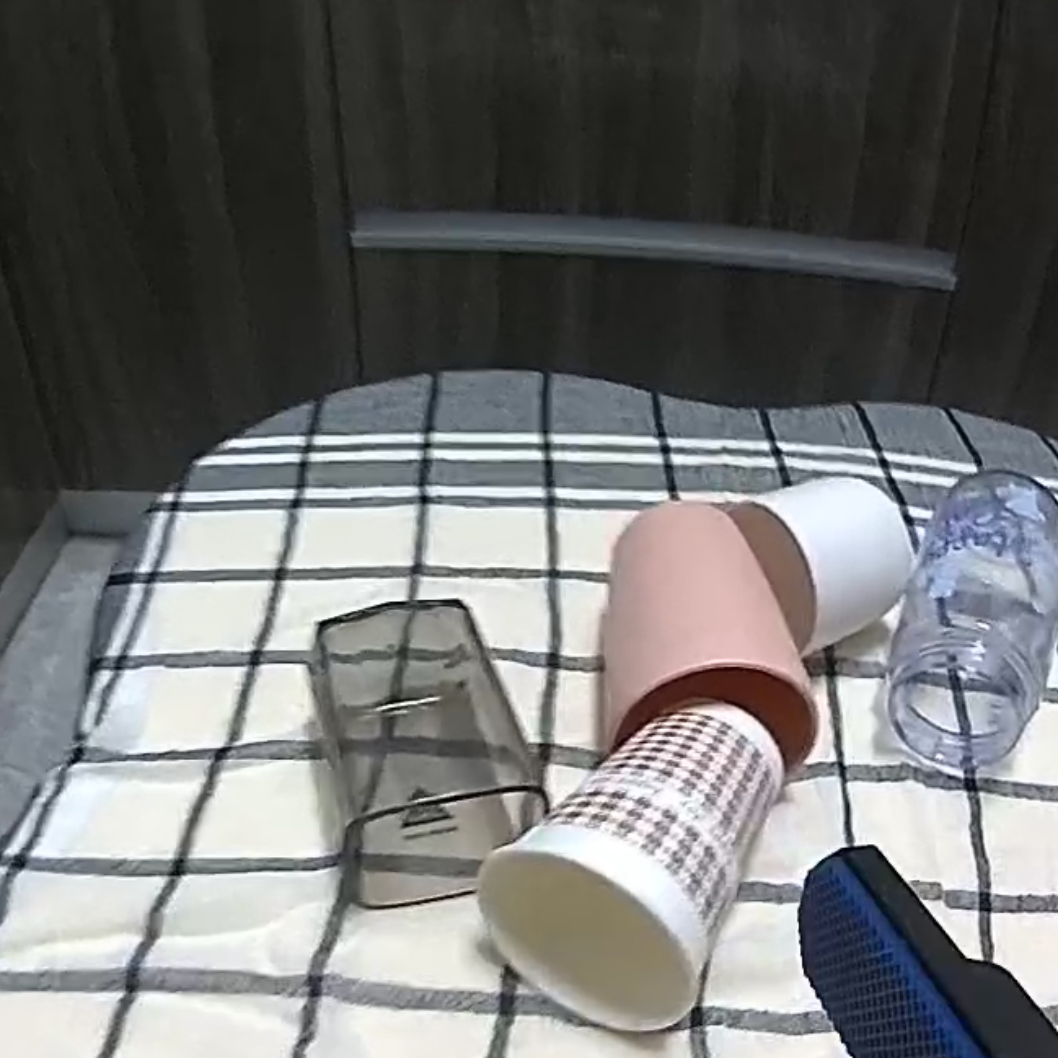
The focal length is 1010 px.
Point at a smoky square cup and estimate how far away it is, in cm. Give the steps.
Location: (414, 752)
Opposite edges: (402, 603), (451, 898)
Span in pixels = √((451 − 402)² + (898 − 603)²) = 299 px
Physical span ≈ 10.4 cm
Depth = focal length × physical span ÷ span in pixels = 1010 × 10.4 ÷ 299 = 35.1 cm
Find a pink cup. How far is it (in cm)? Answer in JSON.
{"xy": [701, 633], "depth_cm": 31.9}
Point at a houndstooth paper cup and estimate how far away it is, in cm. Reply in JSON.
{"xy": [626, 866], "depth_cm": 25.2}
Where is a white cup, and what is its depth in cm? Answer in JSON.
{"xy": [848, 548], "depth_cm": 35.9}
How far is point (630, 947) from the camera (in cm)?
25.7
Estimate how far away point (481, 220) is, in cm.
88.7
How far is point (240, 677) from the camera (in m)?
0.406
